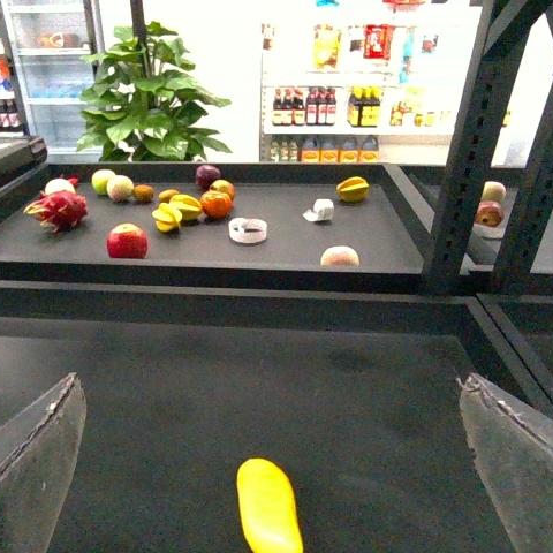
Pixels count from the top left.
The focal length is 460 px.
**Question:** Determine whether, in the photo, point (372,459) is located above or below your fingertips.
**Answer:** Below

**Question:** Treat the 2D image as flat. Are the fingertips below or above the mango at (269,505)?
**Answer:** Above

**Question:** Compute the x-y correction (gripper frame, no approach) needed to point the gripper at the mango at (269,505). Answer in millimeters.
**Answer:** 38 millimeters to the right, 381 millimeters down

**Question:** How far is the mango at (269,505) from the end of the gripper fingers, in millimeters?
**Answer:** Around 446 millimeters

